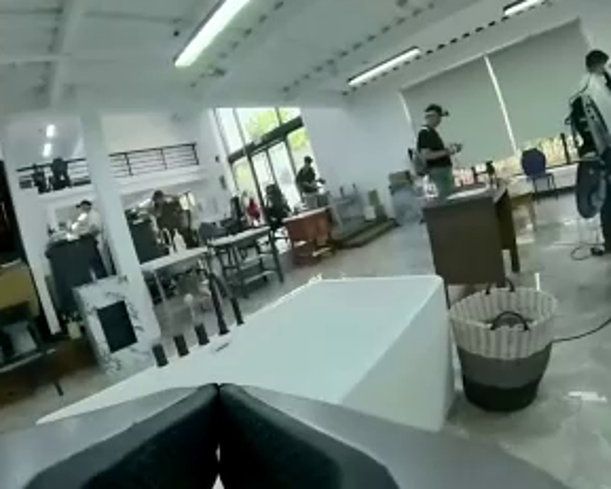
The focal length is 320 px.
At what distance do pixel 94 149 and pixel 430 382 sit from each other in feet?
11.45

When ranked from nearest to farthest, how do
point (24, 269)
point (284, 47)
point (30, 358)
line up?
point (30, 358), point (24, 269), point (284, 47)

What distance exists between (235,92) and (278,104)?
0.80 metres

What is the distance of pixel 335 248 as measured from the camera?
549.3cm

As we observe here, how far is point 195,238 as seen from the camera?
4507 mm

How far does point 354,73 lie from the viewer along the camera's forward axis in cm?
480.8

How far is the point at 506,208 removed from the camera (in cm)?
251.9

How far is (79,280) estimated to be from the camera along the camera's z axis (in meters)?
2.84

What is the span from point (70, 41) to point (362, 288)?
2.64m

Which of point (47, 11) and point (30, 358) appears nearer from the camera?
point (47, 11)

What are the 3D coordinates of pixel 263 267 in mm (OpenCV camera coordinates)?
(-588, 332, 4507)

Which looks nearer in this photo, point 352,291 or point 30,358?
point 352,291

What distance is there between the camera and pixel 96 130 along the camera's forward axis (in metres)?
2.83

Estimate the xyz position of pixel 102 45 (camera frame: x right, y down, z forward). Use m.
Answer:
(-1.747, -1.842, 2.211)

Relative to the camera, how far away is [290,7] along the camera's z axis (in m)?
2.64

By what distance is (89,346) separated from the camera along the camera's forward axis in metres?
2.66

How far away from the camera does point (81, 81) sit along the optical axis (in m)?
2.60

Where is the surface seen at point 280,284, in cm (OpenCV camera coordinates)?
(-32.7, 53.7, 426.0)

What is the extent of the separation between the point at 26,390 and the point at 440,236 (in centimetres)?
374.1

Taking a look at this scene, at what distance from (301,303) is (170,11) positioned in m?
2.60

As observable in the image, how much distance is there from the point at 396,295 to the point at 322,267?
3132 millimetres

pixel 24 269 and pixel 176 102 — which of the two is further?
pixel 176 102

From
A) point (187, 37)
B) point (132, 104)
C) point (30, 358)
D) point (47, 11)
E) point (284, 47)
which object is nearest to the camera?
point (47, 11)
